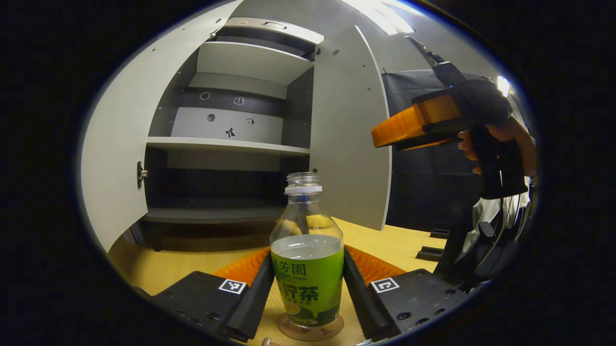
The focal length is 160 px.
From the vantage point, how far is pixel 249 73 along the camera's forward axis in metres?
0.540

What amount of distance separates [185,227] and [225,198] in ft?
0.749

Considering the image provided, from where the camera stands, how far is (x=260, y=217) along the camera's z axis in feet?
1.194

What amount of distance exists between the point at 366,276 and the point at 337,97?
1.413 feet

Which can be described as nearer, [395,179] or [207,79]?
[207,79]

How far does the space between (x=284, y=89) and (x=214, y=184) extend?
0.620 metres

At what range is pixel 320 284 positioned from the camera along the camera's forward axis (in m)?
0.090

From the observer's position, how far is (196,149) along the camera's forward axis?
0.386 meters

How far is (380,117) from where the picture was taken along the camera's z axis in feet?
0.873

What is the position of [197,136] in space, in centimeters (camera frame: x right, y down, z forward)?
(-45.1, -17.4, 49.2)

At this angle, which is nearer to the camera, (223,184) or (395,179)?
(223,184)

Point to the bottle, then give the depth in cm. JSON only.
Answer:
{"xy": [308, 259], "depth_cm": 9.3}

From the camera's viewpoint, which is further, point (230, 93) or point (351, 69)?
point (230, 93)

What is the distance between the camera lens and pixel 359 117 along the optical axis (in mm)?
309

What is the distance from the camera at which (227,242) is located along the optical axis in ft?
1.281

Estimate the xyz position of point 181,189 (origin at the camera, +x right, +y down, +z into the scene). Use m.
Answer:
(-0.497, 0.068, 0.451)

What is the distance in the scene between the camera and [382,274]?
3.00 inches

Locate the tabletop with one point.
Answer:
[159,268]

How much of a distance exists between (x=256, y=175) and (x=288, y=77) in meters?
0.555
